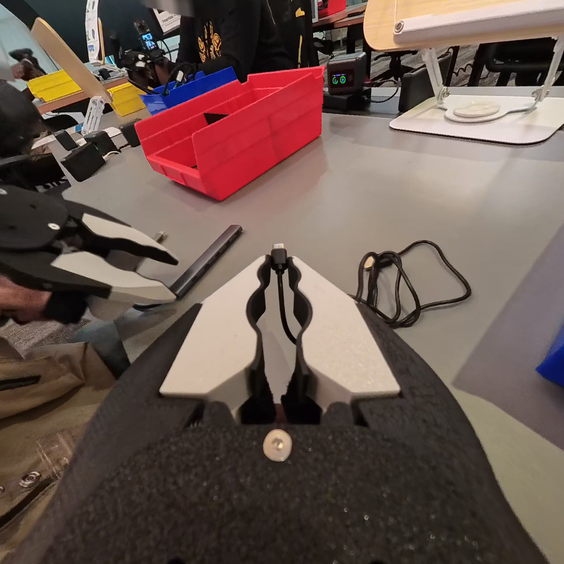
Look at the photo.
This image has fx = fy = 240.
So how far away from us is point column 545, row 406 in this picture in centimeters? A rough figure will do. 14
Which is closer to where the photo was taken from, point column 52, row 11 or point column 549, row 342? point column 549, row 342
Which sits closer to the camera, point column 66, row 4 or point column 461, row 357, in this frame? point column 461, row 357
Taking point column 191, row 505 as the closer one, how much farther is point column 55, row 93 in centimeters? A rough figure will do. 138
